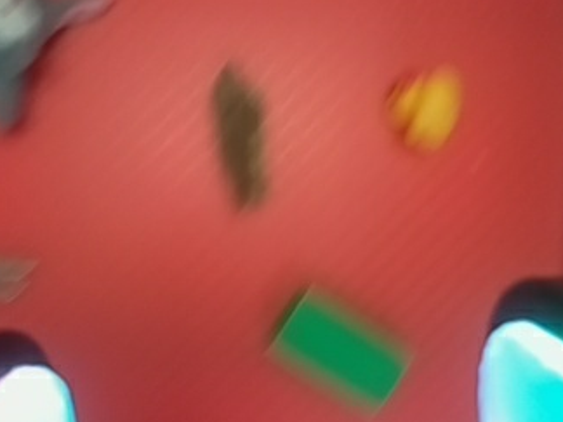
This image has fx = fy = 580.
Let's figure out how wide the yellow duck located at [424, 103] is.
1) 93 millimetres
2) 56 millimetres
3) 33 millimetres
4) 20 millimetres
3

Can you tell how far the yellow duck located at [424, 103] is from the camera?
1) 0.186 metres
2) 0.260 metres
2

